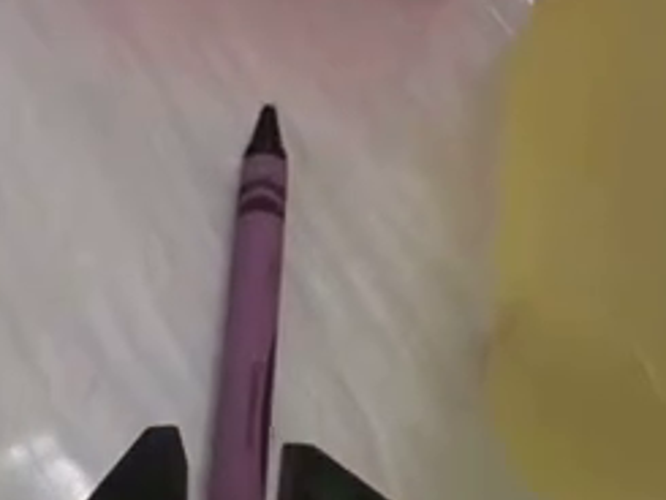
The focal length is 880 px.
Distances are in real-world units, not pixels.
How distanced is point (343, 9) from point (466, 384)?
0.268 feet

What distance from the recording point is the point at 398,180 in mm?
171

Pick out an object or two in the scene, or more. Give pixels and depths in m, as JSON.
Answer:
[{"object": "purple crayon", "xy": [240, 357], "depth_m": 0.137}]

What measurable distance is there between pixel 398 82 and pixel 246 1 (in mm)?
34

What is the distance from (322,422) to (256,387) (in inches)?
0.52

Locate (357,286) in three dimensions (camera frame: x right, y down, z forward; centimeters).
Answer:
(0.3, 0.7, 15.6)

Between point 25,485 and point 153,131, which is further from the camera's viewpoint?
point 153,131

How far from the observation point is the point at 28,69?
0.154 metres

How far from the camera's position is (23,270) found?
0.441 feet

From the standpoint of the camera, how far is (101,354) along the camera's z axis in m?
0.133

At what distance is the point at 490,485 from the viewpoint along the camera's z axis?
14.7 cm

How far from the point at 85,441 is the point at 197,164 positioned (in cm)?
5.5

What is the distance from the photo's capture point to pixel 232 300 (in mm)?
143

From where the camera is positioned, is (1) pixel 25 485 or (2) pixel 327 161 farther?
(2) pixel 327 161

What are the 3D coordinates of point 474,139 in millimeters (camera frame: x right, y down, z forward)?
(26, -21, 183)

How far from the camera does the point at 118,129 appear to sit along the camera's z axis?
15.5 cm

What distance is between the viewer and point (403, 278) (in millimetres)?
161
